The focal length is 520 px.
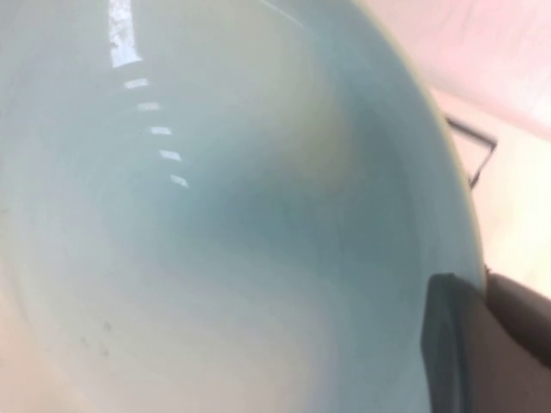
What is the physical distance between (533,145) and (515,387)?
596 mm

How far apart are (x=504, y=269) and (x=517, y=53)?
223 mm

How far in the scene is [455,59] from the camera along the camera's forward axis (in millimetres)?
593

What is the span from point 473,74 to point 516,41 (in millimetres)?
70

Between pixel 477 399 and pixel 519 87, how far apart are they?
59.1 cm

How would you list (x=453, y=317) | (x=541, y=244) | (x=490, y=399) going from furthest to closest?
(x=541, y=244) > (x=453, y=317) > (x=490, y=399)

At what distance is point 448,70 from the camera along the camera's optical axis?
61.2 centimetres

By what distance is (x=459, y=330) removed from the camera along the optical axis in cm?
8.4

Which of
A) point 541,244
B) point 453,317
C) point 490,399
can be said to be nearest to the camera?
point 490,399

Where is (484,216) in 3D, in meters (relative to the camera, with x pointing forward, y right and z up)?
(0.550, 0.226, -0.004)

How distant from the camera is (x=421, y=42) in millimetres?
602

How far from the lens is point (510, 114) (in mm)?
605

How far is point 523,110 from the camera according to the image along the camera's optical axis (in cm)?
59.3

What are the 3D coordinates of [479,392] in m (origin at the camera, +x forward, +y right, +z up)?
(0.063, 0.025, -0.022)

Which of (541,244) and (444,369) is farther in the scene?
(541,244)

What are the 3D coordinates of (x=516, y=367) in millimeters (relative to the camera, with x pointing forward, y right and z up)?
(71, 34, -21)

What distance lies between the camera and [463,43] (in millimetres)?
570

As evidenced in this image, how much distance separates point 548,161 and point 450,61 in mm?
155

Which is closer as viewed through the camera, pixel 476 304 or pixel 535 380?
pixel 535 380

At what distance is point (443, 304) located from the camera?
9.7 cm

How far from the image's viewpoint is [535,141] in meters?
0.59

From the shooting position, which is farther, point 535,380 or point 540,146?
point 540,146
